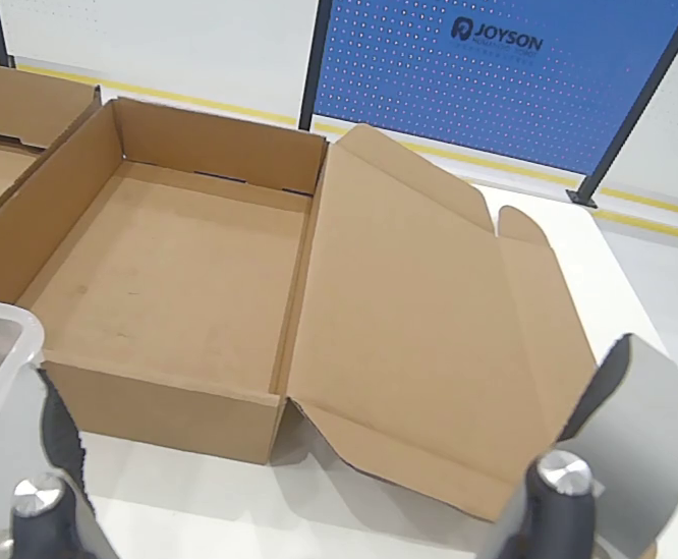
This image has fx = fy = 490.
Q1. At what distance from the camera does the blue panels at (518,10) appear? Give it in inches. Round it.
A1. Roughly 84 inches.

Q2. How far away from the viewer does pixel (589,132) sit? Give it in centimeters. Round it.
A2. About 242 centimeters from the camera.

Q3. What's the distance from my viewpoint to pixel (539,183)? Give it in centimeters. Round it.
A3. 260 centimeters from the camera.

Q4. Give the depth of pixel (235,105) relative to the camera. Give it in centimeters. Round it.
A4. Approximately 244 centimeters.

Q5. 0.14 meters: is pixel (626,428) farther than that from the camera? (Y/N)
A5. N

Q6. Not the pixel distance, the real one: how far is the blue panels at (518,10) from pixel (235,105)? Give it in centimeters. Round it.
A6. Around 129 centimeters.

